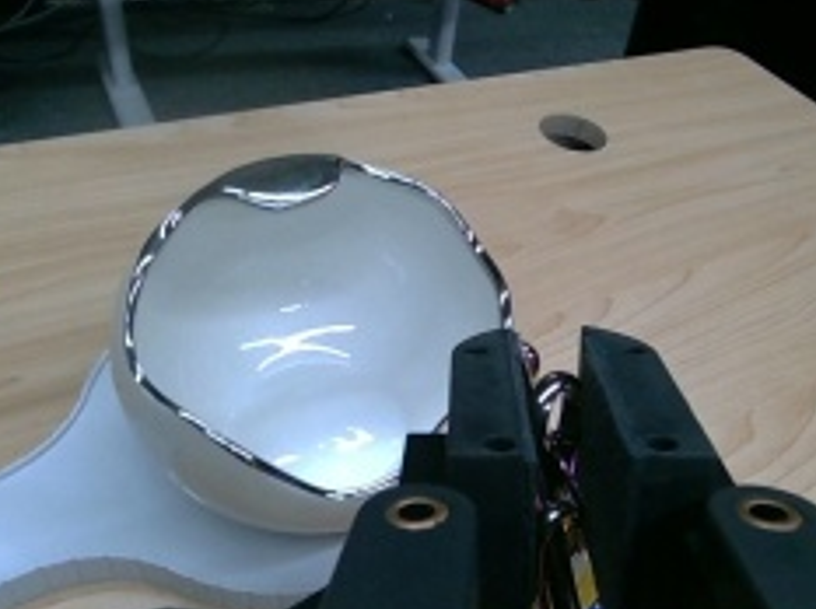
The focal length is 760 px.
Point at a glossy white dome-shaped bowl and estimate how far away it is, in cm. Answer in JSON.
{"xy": [316, 281], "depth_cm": 31.3}
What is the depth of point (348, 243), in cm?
30.4
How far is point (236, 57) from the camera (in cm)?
180.2
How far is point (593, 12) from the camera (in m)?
2.409
